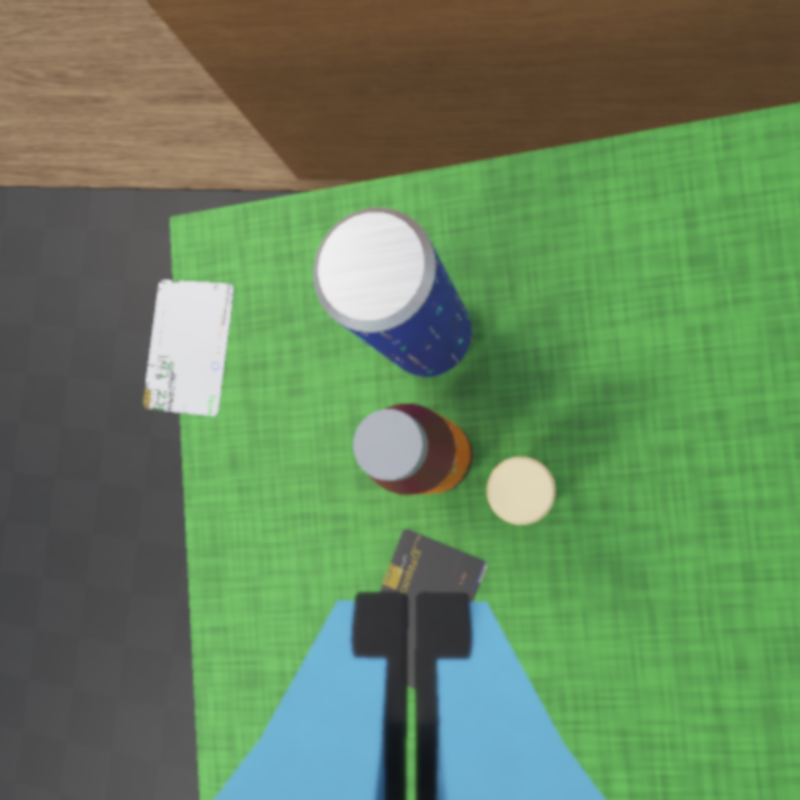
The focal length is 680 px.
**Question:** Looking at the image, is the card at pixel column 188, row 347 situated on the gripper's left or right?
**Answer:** Left

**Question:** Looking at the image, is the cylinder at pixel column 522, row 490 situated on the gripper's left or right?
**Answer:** Right

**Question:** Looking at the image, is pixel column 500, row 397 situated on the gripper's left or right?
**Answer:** Right

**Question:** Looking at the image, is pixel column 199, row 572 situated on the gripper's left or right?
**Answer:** Left

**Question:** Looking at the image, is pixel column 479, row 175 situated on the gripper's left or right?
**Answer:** Right

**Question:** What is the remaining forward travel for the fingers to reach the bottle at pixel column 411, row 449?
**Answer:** About 18.3 cm

